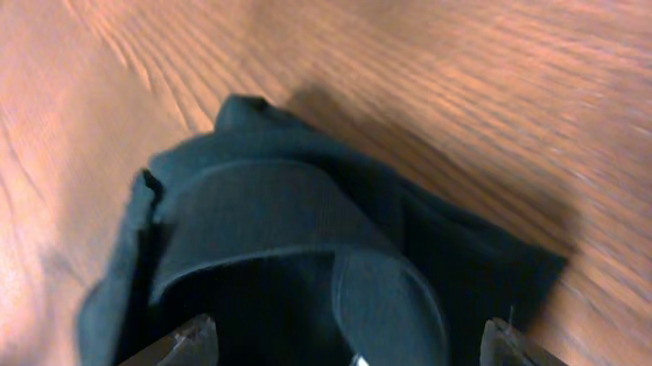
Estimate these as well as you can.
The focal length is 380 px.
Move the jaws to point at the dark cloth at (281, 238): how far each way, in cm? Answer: left 2.3 cm, up 0.9 cm
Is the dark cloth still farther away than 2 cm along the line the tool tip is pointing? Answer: yes
